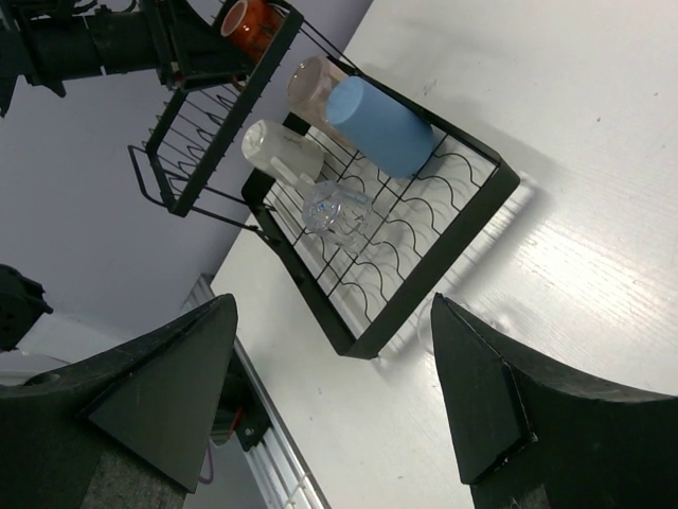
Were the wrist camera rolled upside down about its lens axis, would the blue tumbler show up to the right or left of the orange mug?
left

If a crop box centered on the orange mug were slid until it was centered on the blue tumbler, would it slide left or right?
right

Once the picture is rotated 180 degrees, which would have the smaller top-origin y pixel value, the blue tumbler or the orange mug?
the blue tumbler

